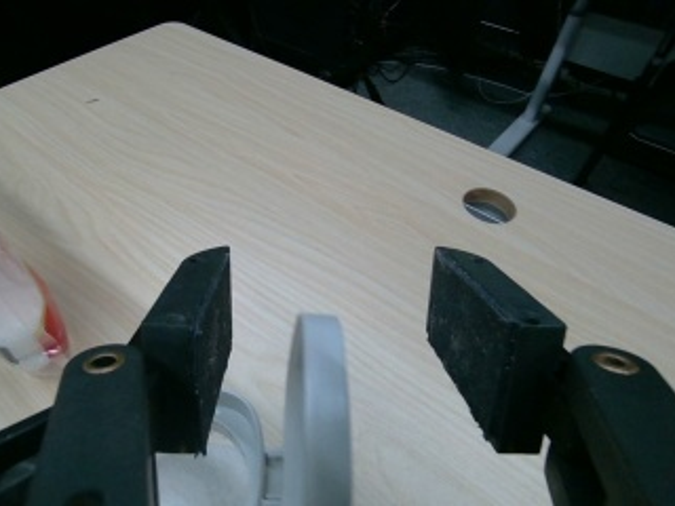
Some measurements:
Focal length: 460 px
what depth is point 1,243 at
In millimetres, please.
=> Estimated at 237mm.
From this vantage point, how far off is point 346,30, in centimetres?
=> Point 346,30 sits about 154.7cm away.
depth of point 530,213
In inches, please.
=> Maybe 17.6in.
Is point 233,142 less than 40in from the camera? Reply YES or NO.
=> YES
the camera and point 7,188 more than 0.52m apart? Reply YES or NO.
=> NO
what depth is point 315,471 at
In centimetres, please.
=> Approximately 10.9cm.
